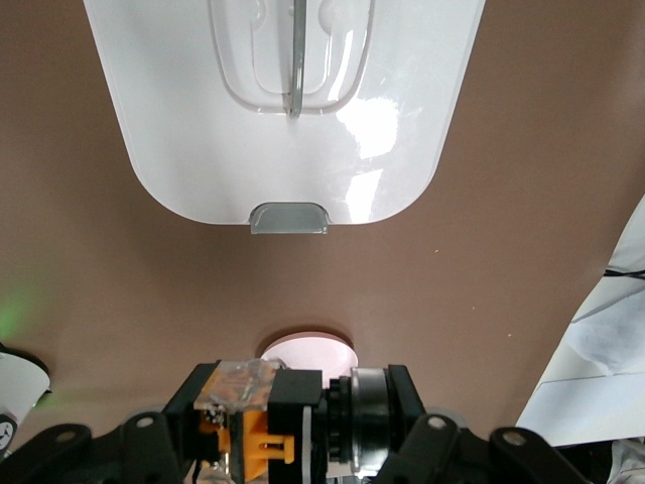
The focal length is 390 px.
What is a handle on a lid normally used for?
It is normally used for gripping and lifting the lid.

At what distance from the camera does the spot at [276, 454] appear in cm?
approx. 11.7 centimetres

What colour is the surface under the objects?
The surface is brown.

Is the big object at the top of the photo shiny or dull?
Shiny, with bright reflections

